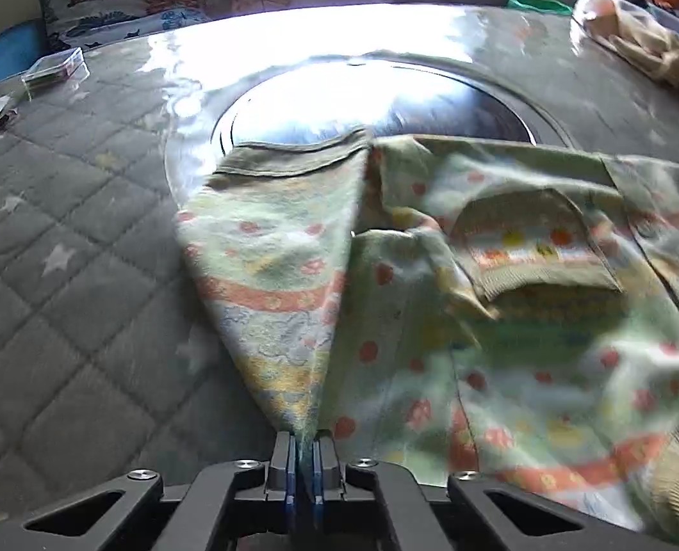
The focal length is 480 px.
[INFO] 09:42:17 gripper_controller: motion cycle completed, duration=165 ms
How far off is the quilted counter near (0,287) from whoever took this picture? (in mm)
225 mm
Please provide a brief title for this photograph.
Robotic Gripper Handling a Garment
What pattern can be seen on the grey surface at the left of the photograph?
The grey surface has a quilted diamond pattern with scattered pale stars.
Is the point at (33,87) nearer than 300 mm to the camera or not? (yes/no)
no
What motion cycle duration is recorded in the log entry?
165 ms
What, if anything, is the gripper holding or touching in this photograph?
The gripper is pinching the end of a garment's sleeve.
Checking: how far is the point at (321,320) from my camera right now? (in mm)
175 mm
